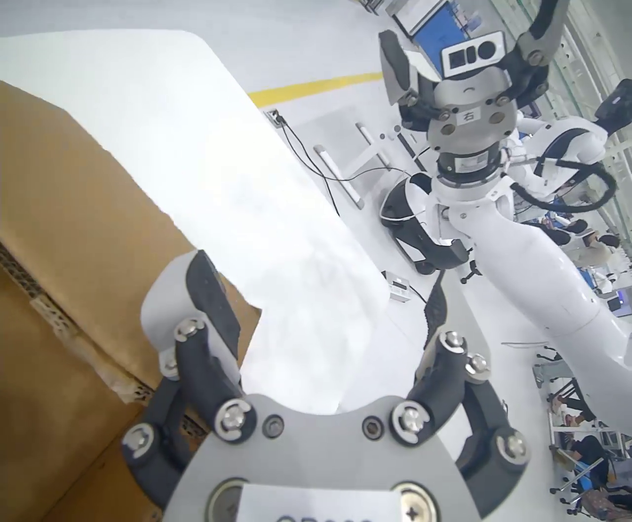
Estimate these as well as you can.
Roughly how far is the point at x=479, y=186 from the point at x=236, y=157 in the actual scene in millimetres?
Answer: 321 mm
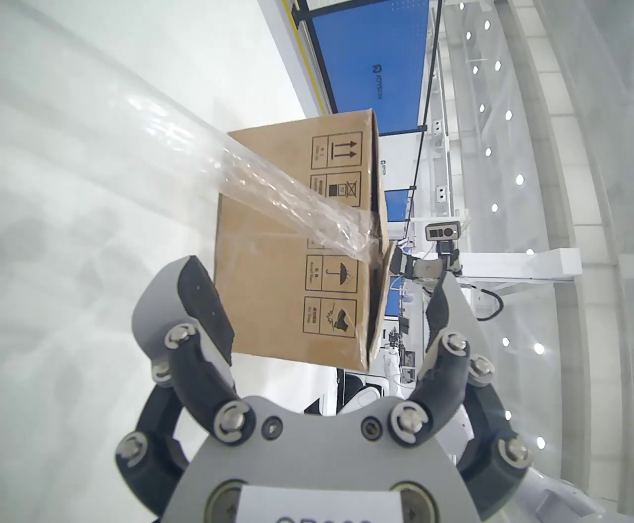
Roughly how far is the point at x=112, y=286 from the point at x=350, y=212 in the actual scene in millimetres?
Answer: 182 mm
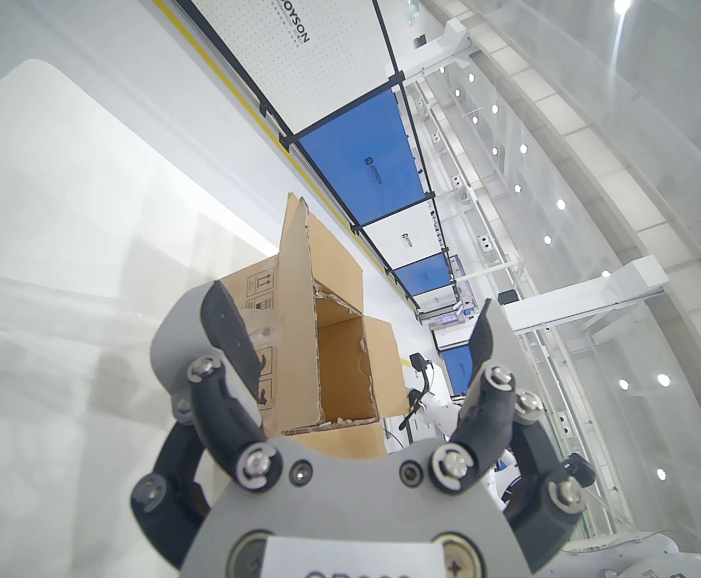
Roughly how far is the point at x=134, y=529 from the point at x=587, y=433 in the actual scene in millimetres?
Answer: 7739 mm
